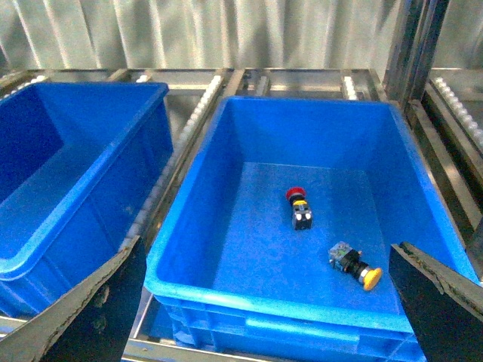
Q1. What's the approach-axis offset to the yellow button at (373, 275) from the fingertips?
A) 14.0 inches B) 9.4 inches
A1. B) 9.4 inches

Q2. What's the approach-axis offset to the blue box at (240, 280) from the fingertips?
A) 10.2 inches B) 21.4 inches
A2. A) 10.2 inches

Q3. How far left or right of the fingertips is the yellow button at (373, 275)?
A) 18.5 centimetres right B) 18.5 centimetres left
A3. A) 18.5 centimetres right

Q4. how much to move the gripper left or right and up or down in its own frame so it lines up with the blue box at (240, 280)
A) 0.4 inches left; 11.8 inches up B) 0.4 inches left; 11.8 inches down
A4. B) 0.4 inches left; 11.8 inches down

